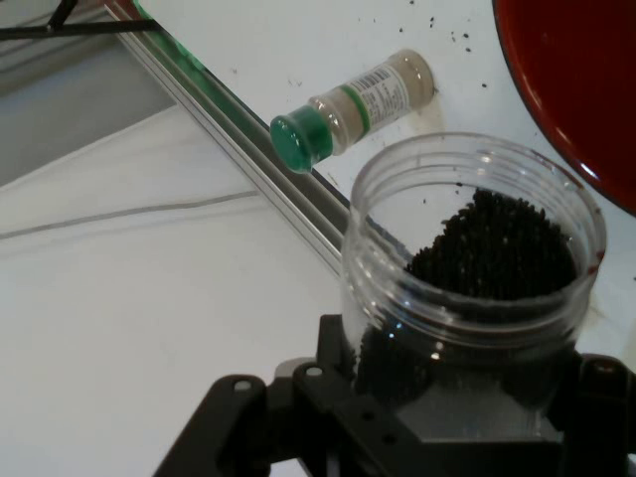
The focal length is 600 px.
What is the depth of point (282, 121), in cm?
35.0
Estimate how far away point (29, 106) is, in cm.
106.0
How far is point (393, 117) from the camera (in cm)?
38.1
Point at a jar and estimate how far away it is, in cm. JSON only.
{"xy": [462, 367], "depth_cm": 13.7}
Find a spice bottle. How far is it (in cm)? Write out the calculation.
Location: (336, 118)
Edges: (277, 152), (428, 68)
Apparent span = √((428 - 277)² + (152 - 68)²) = 173 px
True span ≈ 11.0 cm
Depth = focal length · true span / apparent span = 600 · 11.0 / 173 = 38.2 cm
